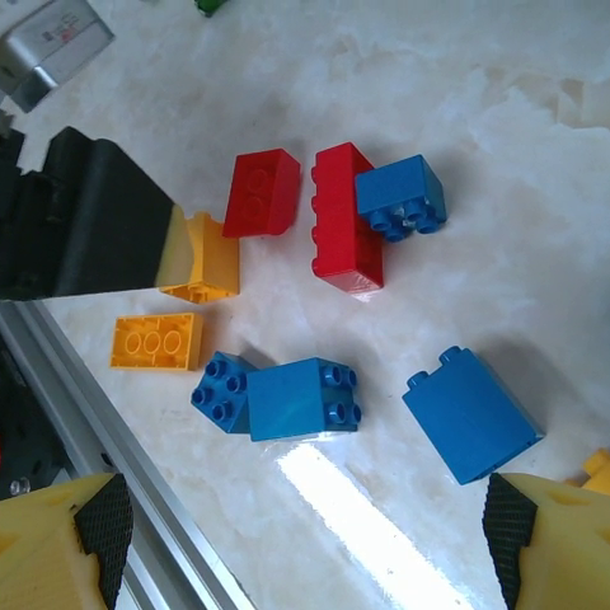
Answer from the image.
Q: If a person has spotted the small blue studded plastic brick at (220, 394), is looking leftward in the picture the right advice for finding the big blue block at (472, 420)?
[A] yes [B] no
A: [B]
Q: In this photo, which edge of the big blue block at (472, 420) faces toward the small blue studded plastic brick at (220, 394): left or right?
[A] left [B] right
A: [A]
